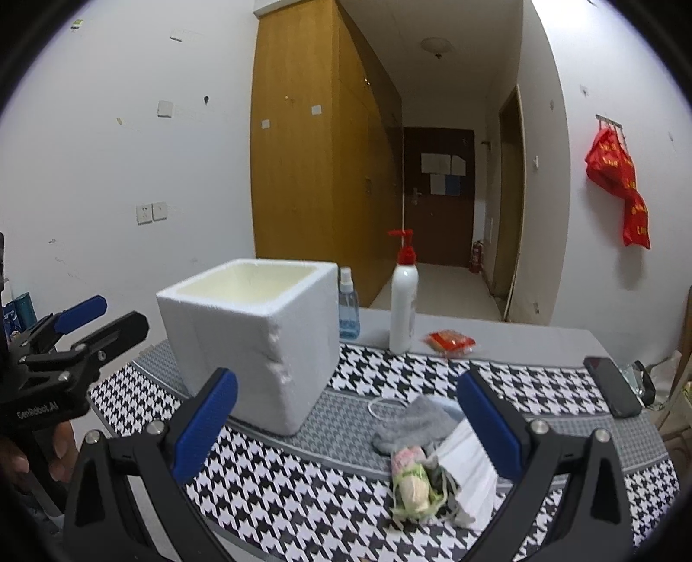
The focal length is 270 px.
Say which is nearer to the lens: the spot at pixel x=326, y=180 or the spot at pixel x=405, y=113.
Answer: The spot at pixel x=326, y=180.
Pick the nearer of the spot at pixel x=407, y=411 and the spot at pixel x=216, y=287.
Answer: The spot at pixel x=407, y=411.
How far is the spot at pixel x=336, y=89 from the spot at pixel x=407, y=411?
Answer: About 5.4 feet.
